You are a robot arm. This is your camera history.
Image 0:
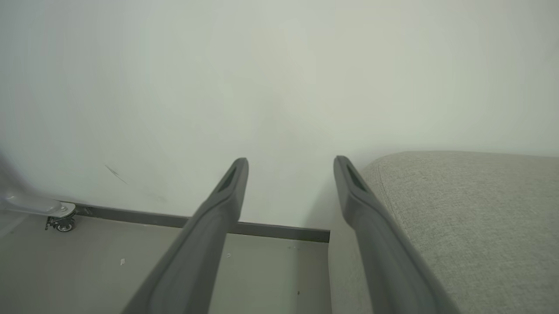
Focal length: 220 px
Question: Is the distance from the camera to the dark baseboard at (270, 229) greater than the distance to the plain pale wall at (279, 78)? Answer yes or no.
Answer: Yes.

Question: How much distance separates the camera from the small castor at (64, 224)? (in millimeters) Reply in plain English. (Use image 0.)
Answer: About 551 mm.

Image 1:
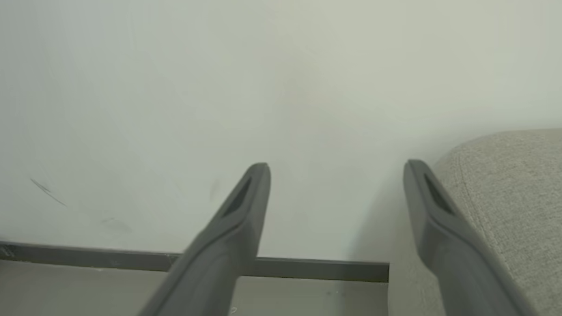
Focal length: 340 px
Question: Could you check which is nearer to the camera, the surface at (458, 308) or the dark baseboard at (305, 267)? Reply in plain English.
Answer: The surface at (458, 308) is nearer the lens.

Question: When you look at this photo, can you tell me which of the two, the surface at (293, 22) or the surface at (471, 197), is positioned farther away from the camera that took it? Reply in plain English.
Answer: Looks like the surface at (293, 22).

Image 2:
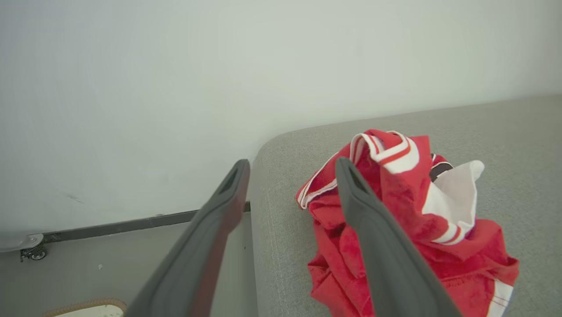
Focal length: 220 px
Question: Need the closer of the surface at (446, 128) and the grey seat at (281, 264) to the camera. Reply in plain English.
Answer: the grey seat at (281, 264)

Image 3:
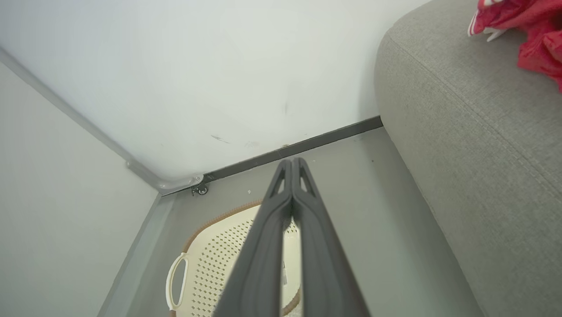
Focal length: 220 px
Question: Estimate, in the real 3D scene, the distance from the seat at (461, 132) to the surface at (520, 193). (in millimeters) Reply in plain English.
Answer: About 87 mm, straight-line.

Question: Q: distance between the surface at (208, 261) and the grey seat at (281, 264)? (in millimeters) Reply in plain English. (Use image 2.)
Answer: 217 mm

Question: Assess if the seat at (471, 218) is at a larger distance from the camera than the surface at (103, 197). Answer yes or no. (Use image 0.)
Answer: No.

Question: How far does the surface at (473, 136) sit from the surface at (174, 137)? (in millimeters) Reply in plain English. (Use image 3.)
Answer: Best guess: 759 mm.

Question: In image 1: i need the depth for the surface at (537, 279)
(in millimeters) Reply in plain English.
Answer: 169 mm.

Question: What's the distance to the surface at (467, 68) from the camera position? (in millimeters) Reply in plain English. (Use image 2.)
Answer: 485 mm.

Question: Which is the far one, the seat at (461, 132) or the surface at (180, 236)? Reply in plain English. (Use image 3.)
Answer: The surface at (180, 236) sits farther back.

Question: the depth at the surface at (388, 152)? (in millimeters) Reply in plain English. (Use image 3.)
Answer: That's 631 mm.

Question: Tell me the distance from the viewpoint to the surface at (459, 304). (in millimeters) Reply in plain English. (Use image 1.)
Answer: 65 mm, roughly.

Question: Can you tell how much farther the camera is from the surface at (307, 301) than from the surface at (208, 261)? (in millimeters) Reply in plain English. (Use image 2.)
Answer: Looks like 151 mm.

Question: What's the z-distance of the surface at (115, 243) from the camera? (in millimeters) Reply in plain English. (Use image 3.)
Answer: Depth: 663 mm.

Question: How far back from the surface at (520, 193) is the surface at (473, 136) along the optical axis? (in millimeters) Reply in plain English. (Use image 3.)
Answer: Something like 48 mm.

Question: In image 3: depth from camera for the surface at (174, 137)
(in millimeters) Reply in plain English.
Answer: Close to 733 mm.

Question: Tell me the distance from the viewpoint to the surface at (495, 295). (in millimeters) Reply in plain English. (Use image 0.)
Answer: 145 mm.

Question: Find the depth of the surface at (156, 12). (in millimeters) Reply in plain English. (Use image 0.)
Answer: 296 mm, roughly.

